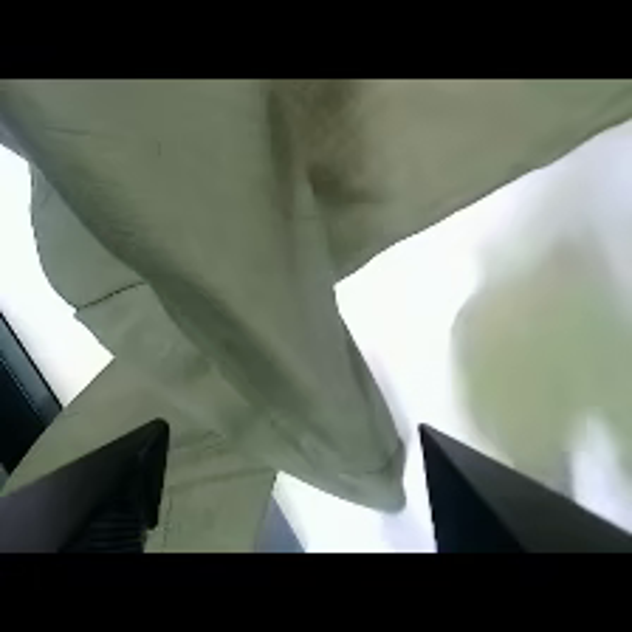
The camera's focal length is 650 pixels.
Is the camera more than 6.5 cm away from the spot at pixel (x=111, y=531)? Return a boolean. True
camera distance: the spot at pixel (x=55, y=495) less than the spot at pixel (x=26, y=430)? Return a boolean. True
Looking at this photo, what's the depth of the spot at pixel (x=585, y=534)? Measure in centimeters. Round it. The spot at pixel (x=585, y=534) sits about 11 cm away.
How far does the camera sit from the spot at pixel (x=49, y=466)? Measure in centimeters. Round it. Around 37 cm.
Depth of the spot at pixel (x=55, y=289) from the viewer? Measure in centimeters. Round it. Roughly 35 cm from the viewpoint.
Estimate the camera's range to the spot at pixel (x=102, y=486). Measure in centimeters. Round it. That's 12 cm.
